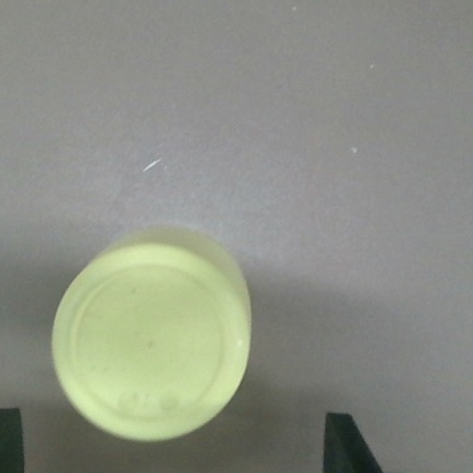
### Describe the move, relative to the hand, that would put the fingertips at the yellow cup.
0.7cm to the left, 3.5cm up, 1.5cm back

